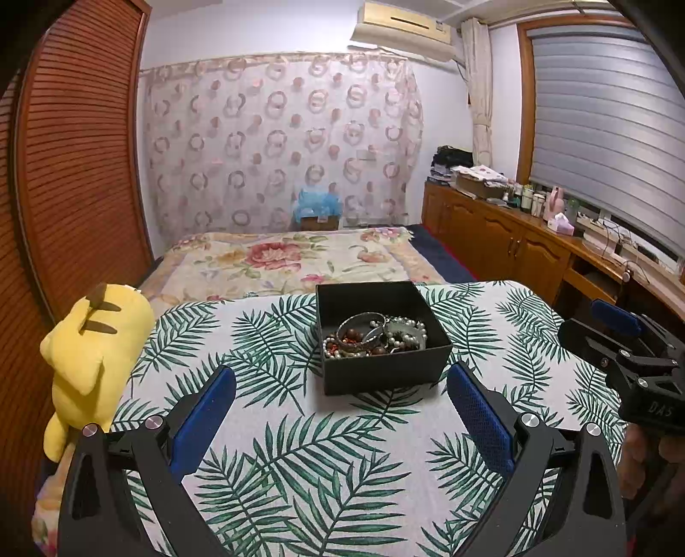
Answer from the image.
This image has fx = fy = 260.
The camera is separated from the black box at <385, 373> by 0.24 m.
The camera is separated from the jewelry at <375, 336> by 0.28 m.
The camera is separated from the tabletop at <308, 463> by 0.19 m.
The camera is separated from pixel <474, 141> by 1.79 m.
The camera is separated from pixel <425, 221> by 2.31 m.
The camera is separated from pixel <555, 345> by 0.31 m.
